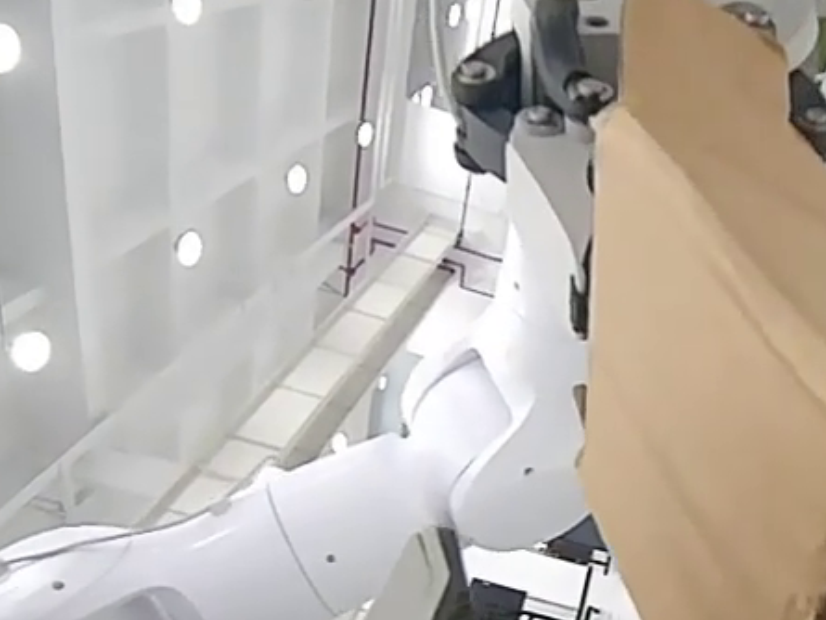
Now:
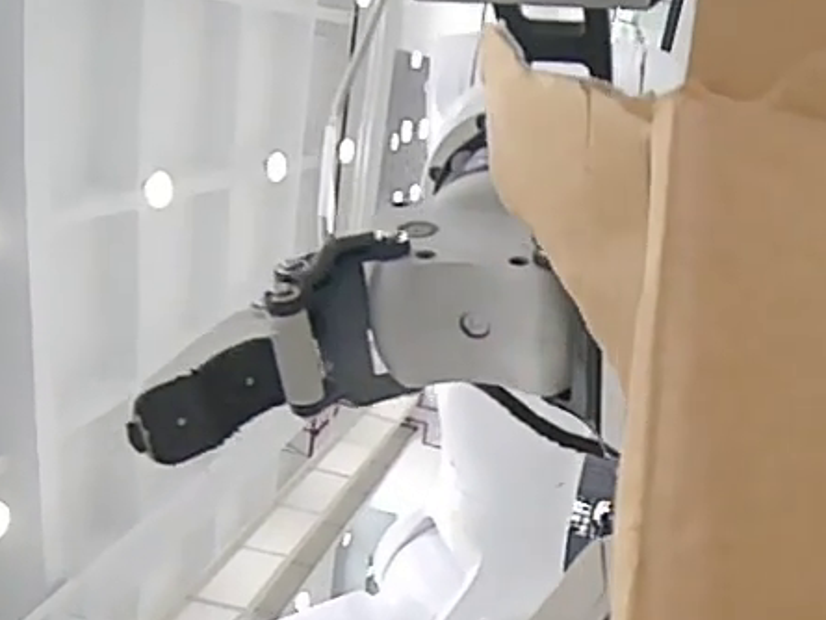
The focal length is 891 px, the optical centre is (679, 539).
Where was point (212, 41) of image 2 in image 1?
out of view
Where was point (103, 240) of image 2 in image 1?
[130, 58]
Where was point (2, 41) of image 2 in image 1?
out of view
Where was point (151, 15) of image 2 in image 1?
out of view
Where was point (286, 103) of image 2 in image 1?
out of view
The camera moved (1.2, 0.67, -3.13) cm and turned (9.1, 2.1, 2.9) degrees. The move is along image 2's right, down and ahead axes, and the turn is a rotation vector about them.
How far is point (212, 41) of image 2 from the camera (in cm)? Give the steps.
Same point in image 1: out of view, so can't triangulate
Depth by eye ≈ 509.1 cm
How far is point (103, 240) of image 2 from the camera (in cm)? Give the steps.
Same point in image 1: (130, 58)
Lens distortion: too large to triangulate
Depth by eye ≈ 470.3 cm
